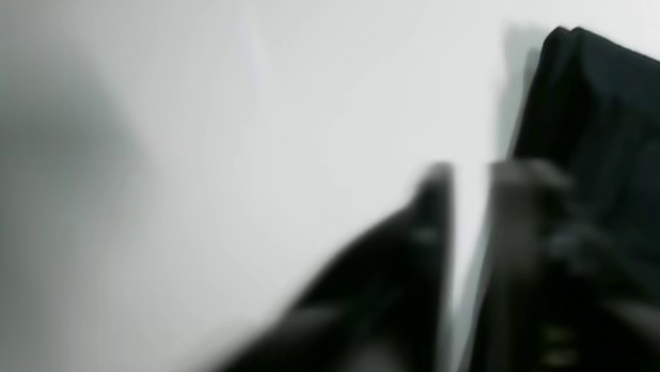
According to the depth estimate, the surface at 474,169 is 24cm from the camera.
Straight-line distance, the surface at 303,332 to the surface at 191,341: 17cm.
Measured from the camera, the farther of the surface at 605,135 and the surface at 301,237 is the surface at 301,237.
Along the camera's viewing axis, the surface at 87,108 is 27cm out.
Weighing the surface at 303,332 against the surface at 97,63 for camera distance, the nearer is the surface at 303,332.
